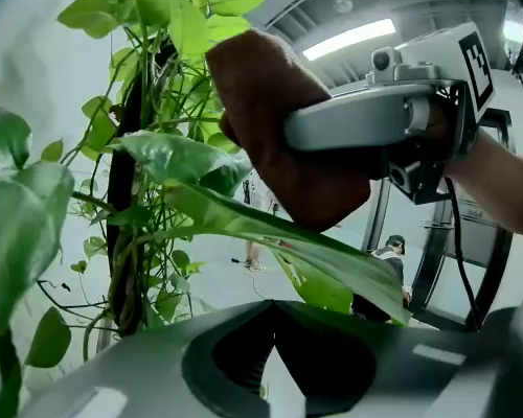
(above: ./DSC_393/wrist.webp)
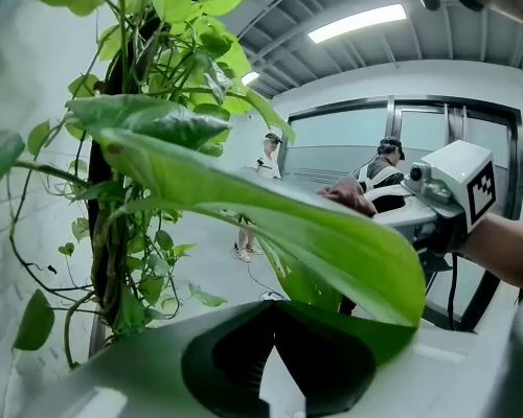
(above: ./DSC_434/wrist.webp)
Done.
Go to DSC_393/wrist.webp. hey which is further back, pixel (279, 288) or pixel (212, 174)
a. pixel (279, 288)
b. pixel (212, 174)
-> a
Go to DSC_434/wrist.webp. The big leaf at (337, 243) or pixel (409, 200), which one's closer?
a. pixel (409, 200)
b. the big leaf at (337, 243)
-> b
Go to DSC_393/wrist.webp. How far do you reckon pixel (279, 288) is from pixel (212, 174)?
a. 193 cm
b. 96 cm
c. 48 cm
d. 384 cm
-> a
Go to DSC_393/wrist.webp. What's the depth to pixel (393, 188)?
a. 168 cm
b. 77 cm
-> a
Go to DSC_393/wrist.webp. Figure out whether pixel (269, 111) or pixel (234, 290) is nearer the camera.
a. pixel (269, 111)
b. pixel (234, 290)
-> a
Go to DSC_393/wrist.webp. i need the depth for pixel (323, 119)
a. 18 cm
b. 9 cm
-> b
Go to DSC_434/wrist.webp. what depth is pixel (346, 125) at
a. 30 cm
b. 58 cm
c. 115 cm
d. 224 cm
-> d
